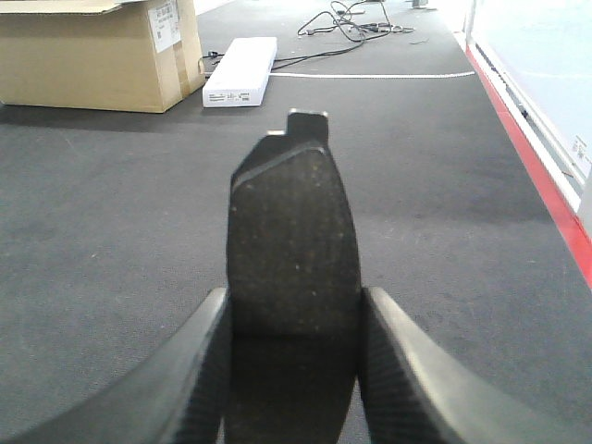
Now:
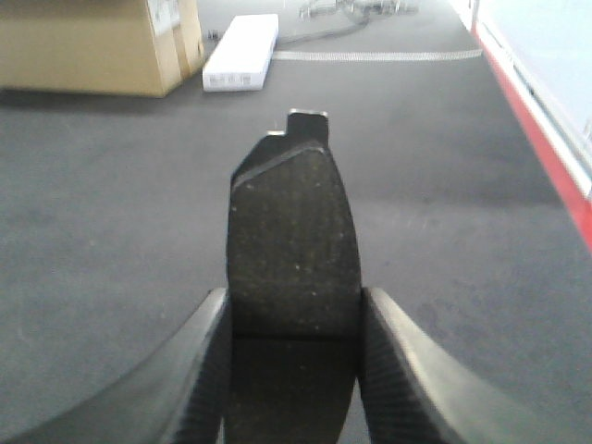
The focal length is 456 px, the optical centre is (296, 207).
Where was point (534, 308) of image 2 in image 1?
[523, 320]
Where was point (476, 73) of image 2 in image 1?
[470, 93]
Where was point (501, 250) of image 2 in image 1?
[492, 264]
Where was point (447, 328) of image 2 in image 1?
[438, 339]
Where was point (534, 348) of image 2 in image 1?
[522, 358]
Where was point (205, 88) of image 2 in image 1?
[205, 104]
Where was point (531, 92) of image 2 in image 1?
[523, 112]
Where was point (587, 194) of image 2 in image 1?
[576, 211]
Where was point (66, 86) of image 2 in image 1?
[68, 102]
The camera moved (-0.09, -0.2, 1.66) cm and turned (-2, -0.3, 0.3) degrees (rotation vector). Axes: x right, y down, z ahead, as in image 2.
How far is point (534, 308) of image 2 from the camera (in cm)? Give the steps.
In image 1: (523, 320)
Lens distortion: small
Corrected for the turn = (523, 320) rotated by (2, 0.3, -0.3) degrees = (525, 302)
Shift in x = 525 - 534 = -9 px, too small to triangulate
Depth ≈ 46.9 cm
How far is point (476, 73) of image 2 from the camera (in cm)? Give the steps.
In image 1: (470, 93)
Lens distortion: small
Corrected for the turn = (470, 93) rotated by (2, 0.3, -0.3) degrees = (474, 75)
Shift in x = 474 - 476 = -2 px, too small to triangulate
Depth ≈ 108.4 cm
